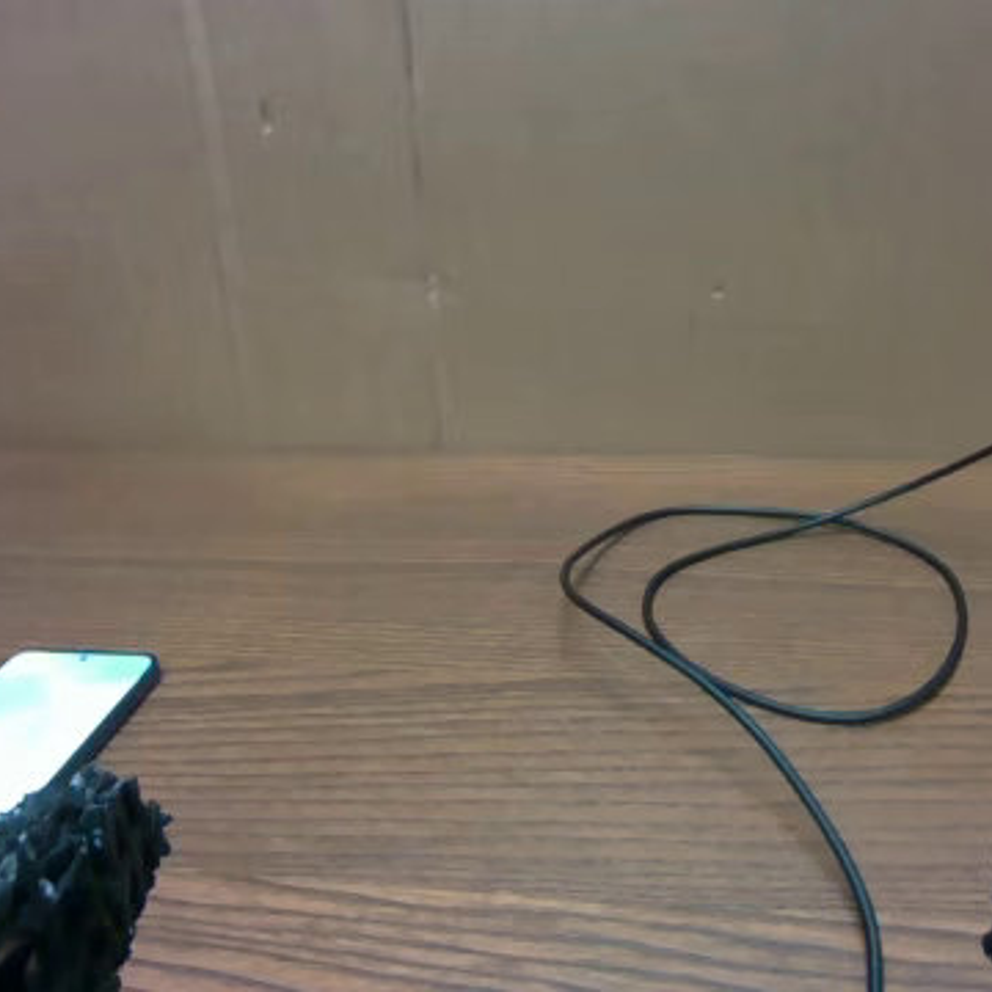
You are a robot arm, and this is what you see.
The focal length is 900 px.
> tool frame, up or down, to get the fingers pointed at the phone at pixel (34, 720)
down
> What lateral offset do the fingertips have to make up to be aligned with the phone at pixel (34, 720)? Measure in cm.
left 24.0 centimetres
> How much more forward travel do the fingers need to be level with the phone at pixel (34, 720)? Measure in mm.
230 millimetres
